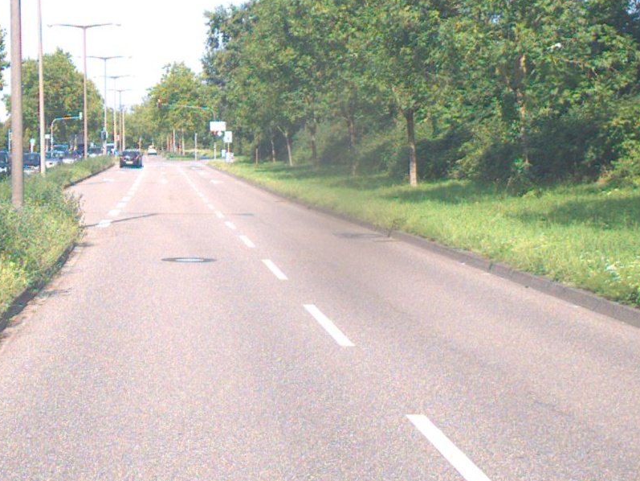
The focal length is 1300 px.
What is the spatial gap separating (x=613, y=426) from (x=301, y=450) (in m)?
2.01

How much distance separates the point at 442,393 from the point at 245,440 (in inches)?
80.3

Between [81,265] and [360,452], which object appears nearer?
[360,452]

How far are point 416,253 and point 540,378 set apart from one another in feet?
39.9

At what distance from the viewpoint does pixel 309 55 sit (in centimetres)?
5872

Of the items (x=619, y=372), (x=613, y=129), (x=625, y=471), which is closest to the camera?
(x=625, y=471)

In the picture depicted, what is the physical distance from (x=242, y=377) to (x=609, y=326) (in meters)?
4.73

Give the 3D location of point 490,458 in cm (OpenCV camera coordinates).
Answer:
(86, 106, 685)

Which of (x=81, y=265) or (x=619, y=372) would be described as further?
(x=81, y=265)

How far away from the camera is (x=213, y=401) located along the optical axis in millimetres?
8267

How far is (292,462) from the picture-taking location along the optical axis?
6750mm

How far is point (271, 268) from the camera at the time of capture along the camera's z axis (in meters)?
18.5

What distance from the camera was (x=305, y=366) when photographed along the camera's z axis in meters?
9.65

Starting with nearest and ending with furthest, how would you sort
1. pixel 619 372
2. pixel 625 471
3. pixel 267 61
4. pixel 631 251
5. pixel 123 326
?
pixel 625 471 → pixel 619 372 → pixel 123 326 → pixel 631 251 → pixel 267 61

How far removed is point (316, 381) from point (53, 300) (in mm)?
5452

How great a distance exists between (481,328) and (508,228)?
9.63 meters

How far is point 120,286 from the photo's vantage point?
1539 cm

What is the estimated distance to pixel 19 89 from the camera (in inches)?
923

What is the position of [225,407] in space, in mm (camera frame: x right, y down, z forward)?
(-591, 981, 8093)

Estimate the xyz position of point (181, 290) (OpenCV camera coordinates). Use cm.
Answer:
(-161, 56, 1513)

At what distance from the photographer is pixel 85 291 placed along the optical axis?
48.5 ft

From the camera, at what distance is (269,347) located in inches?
419
